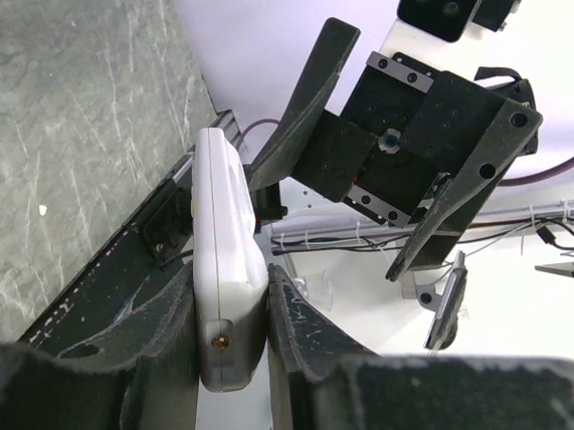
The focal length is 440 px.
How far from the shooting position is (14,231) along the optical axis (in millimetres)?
360

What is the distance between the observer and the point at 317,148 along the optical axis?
0.28m

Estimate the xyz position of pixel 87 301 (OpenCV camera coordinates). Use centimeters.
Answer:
(-20.3, 8.9, 42.6)

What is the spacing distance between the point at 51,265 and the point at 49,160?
4.05 inches

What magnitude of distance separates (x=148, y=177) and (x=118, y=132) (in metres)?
0.07

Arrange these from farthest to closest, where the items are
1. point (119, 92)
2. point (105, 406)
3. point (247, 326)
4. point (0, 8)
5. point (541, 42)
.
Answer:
point (541, 42) → point (119, 92) → point (0, 8) → point (247, 326) → point (105, 406)

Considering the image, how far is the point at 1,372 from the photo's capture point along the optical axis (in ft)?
0.11

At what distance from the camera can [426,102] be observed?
260mm

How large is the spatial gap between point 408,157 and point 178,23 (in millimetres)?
548

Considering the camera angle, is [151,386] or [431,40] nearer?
[151,386]

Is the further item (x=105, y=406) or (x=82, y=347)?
(x=82, y=347)

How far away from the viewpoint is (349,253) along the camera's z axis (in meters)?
1.11

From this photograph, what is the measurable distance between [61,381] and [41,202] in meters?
0.41

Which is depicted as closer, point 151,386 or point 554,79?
point 151,386

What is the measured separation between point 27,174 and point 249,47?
48.0 cm

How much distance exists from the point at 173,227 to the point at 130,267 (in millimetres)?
98

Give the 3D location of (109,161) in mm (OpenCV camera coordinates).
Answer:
(-205, -62, 487)

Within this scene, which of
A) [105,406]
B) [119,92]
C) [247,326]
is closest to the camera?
[105,406]

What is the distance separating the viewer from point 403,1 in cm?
26.0

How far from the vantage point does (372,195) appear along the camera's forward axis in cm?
28.5

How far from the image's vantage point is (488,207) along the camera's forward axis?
850 millimetres

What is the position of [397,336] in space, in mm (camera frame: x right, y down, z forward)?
(316, 349, 1269)

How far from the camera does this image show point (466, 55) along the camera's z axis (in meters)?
0.26
